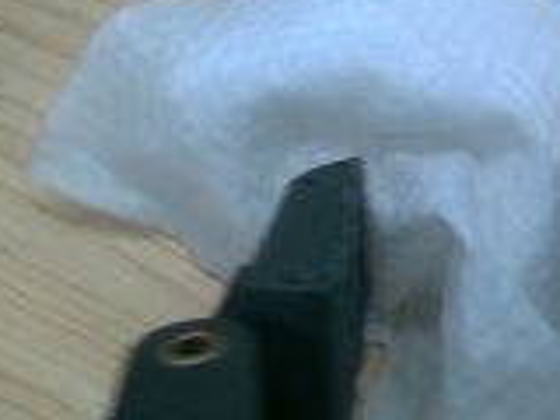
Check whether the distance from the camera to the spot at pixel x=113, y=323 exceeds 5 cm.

yes

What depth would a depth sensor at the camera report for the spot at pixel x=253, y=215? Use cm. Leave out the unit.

10.1

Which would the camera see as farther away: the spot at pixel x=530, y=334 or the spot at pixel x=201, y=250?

spot at pixel x=201, y=250

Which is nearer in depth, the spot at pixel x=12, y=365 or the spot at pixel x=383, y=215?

spot at pixel x=383, y=215

